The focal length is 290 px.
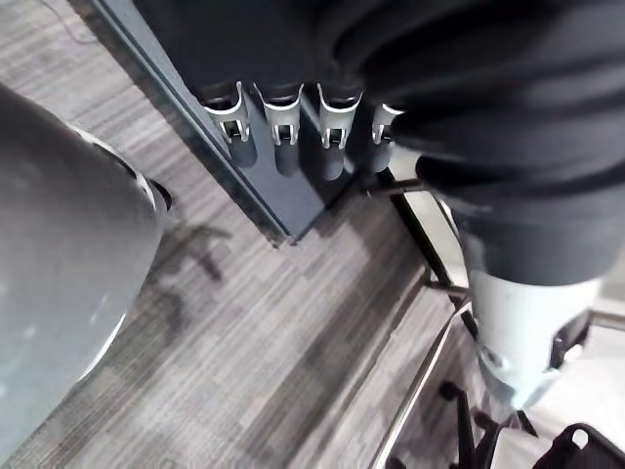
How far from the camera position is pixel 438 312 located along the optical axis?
1.014 meters

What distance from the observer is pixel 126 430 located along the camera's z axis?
53.1 centimetres

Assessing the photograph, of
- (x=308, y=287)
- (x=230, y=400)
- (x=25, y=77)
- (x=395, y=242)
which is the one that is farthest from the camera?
(x=395, y=242)

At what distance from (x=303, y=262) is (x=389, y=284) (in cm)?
30.3

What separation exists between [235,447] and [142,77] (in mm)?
754

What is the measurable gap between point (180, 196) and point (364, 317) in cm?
55.6

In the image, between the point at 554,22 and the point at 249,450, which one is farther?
the point at 249,450

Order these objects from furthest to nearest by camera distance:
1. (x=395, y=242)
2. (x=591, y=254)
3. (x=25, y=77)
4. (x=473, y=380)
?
(x=473, y=380)
(x=395, y=242)
(x=25, y=77)
(x=591, y=254)

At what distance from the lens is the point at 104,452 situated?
514 millimetres

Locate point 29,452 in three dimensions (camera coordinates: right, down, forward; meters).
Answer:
(-0.467, 0.333, 0.459)

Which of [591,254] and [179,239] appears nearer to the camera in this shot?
[591,254]

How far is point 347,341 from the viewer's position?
0.797 m

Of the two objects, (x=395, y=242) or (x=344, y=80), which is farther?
(x=395, y=242)

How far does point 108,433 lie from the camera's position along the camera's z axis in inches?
20.37

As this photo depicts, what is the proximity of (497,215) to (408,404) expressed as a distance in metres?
0.800

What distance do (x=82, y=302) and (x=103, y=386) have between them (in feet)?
1.694

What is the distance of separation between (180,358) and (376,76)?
64.3 cm

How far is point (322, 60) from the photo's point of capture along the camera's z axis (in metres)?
0.070

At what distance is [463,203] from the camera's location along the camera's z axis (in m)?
0.070

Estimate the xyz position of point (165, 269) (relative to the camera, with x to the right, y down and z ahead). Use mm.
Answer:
(-297, 48, 564)

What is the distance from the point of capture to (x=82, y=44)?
0.491 metres

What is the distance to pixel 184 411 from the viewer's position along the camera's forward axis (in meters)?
0.580

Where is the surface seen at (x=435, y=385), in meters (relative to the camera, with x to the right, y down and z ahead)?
(0.388, 0.483, 1.016)
